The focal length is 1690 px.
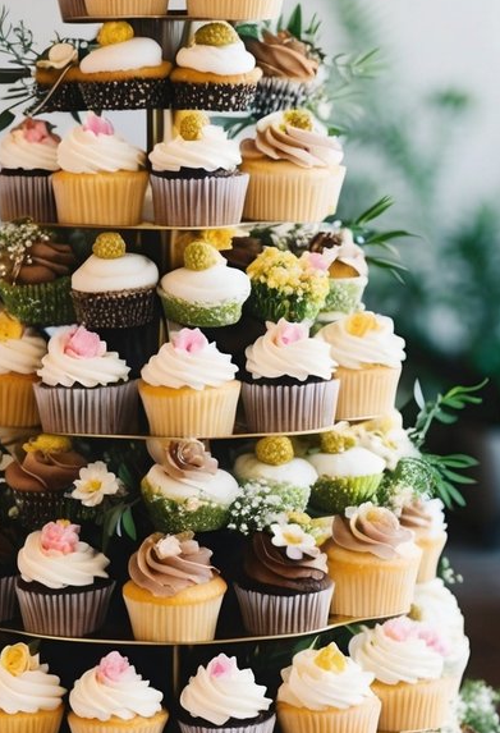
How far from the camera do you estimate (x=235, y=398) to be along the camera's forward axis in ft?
7.13

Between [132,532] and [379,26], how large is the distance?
5.16 m

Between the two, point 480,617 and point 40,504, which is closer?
point 40,504

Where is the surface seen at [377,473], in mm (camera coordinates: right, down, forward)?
(171, 144, 2273)

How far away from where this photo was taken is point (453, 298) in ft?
21.6

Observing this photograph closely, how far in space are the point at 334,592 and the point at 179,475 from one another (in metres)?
0.28

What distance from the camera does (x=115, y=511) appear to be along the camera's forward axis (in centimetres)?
212

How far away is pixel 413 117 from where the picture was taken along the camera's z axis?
22.2 ft

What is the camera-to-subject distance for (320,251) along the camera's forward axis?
2277 millimetres

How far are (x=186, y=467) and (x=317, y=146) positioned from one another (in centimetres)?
47

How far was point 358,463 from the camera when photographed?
7.40ft

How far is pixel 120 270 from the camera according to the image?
84.7 inches

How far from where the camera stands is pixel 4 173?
89.8 inches

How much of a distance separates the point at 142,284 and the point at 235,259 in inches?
5.9

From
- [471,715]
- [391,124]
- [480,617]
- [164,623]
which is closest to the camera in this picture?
[164,623]

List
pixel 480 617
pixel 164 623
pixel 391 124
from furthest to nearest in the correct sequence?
pixel 391 124 → pixel 480 617 → pixel 164 623

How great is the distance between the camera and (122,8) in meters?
2.15

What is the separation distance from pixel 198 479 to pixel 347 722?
0.36 m

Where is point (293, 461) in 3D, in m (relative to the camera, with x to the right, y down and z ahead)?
(0.06, 0.12, 2.21)

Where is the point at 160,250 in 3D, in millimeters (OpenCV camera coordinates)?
(-120, -156, 2255)

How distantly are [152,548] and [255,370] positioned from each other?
0.26m

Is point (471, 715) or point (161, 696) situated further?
point (471, 715)
